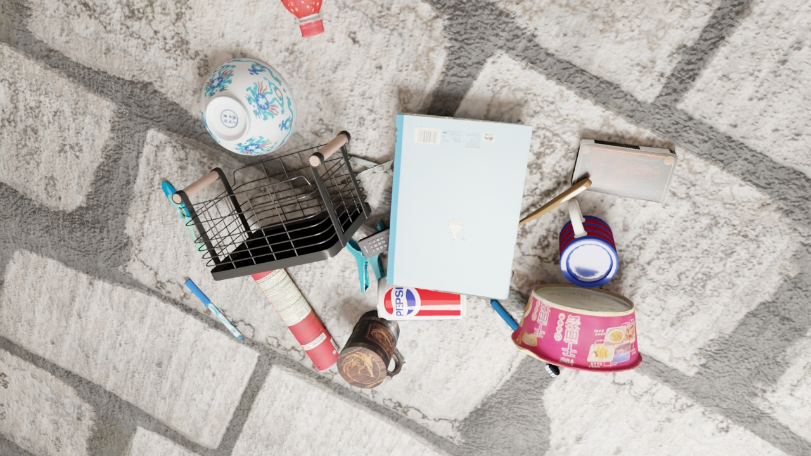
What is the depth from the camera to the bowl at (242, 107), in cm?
83.3
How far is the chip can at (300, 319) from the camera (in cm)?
98.0
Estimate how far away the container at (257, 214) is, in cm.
82.6
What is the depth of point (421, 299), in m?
0.854
